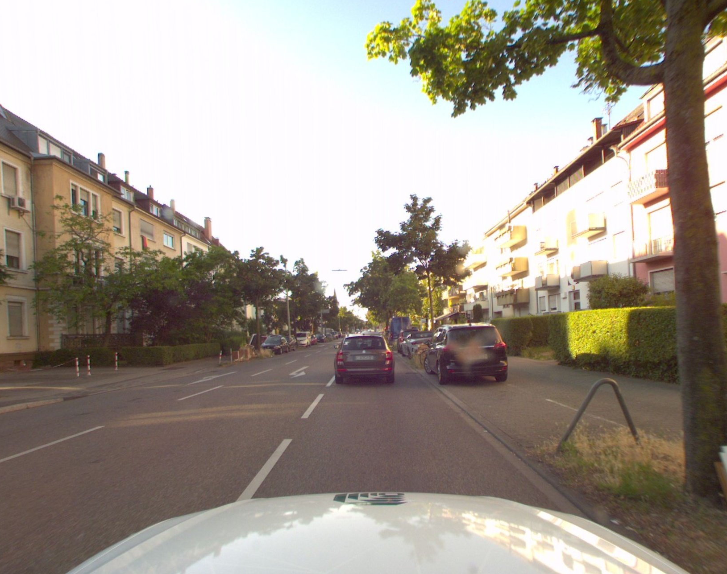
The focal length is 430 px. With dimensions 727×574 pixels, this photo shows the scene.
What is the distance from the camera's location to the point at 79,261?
2705 cm

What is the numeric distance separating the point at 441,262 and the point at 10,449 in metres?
14.9

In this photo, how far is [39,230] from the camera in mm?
23158

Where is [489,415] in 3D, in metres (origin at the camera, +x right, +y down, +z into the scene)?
(2.15, 2.17, 7.16)

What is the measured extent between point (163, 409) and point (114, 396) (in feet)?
14.6

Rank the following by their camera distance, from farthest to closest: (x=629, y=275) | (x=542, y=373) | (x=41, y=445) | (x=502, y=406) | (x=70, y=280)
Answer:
1. (x=70, y=280)
2. (x=629, y=275)
3. (x=542, y=373)
4. (x=502, y=406)
5. (x=41, y=445)

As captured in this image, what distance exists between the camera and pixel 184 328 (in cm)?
2916

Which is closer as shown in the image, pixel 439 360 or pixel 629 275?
pixel 439 360

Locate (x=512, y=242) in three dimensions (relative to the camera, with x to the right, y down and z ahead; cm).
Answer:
(1360, -390, 4012)

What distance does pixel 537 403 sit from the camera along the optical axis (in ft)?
26.5

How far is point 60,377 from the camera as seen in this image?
19042 millimetres

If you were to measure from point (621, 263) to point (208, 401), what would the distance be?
23621 millimetres

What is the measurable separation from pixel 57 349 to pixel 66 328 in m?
2.05

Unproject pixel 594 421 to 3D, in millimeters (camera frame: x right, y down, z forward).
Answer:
(3489, 2007, 6356)

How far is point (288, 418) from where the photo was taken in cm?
735

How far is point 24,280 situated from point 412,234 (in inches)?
852

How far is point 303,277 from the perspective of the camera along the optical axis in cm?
4686

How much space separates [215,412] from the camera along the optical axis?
808 cm

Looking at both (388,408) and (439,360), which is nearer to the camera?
(388,408)

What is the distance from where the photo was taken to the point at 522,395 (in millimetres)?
9190

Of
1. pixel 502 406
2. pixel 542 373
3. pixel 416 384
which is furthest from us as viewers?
pixel 542 373

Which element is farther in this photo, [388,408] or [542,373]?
[542,373]

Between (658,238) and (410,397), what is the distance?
55.6 ft
